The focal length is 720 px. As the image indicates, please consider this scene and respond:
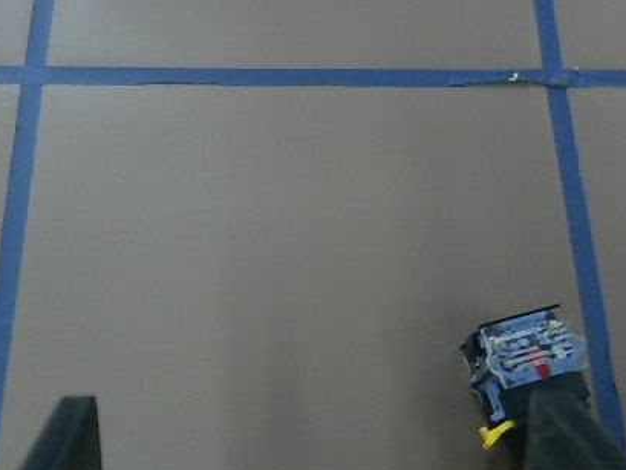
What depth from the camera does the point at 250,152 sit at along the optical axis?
0.317 m

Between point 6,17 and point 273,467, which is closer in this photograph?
point 273,467

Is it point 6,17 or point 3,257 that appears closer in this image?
point 3,257

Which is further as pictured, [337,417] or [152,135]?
[152,135]

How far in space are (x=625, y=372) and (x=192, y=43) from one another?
0.236 meters

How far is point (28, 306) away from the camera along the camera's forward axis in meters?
0.281

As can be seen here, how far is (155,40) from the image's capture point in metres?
0.335

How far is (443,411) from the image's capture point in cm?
28.2

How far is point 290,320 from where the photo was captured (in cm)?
29.0

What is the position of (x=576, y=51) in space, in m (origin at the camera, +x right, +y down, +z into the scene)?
(0.125, -0.088, 0.352)

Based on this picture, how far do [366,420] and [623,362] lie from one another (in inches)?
4.22

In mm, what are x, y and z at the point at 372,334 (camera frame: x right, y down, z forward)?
(24, 40, 291)

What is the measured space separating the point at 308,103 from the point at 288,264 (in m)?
0.079

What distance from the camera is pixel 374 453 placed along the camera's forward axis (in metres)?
0.273

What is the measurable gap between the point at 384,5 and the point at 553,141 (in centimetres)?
10.3

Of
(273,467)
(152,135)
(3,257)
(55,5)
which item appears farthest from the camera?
(55,5)

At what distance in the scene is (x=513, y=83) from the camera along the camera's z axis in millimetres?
342

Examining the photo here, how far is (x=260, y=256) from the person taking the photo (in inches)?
11.77

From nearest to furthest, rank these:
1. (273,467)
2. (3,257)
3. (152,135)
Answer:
(273,467) < (3,257) < (152,135)

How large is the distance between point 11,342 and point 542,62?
26.9 centimetres

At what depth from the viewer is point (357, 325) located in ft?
0.956

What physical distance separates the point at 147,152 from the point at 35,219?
0.056m

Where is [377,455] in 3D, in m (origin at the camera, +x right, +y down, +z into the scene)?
(0.024, 0.084, 0.273)
